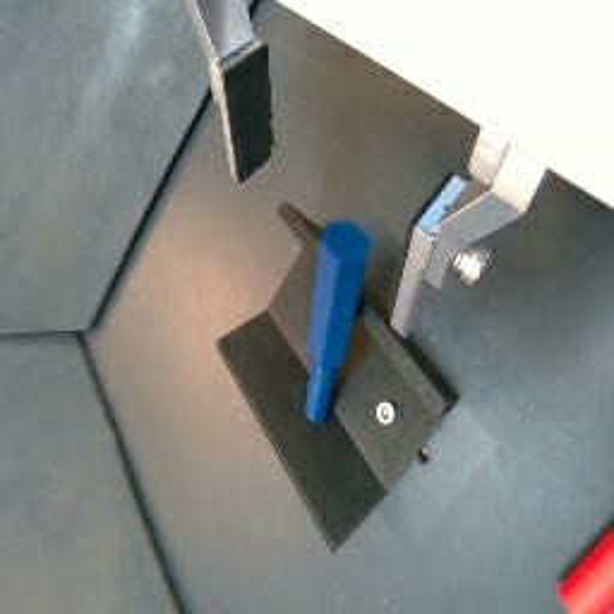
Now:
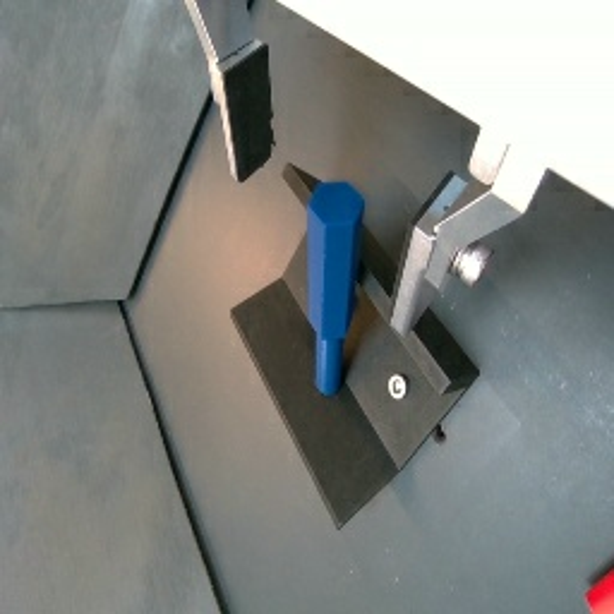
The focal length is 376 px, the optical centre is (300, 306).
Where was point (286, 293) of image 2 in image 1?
[272, 326]
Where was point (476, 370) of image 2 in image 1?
[455, 395]
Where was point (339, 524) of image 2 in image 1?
[334, 547]
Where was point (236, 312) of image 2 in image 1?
[223, 344]
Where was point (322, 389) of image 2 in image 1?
[312, 418]
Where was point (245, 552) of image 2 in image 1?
[223, 591]
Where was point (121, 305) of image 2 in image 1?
[80, 337]
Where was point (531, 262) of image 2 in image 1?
[501, 300]
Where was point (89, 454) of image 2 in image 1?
[43, 499]
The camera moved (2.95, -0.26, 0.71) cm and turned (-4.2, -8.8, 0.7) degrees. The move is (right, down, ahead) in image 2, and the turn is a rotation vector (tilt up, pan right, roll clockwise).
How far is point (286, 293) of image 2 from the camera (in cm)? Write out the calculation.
Match in image 1: (272, 326)
Lens distortion: small
Corrected for the turn = (272, 326) rotated by (4.2, 8.8, -0.7) degrees = (330, 298)
Disparity in x = 330 - 286 = 44 px
Pixels from centre = 330 - 300 = 30 px
Depth = (focal length · move right - pixels from centre · move ahead) / disparity = (376 · 2.95 - 30 · 0.71) / 44 = (1109.2 - 21.3) / 44 = 1087.9 / 44 = 24.7 cm
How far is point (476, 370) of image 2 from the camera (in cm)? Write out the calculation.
Match in image 1: (455, 395)
Lens distortion: small, but non-square pixels can throw off triangulation
Estimated depth ≈ 18.1 cm
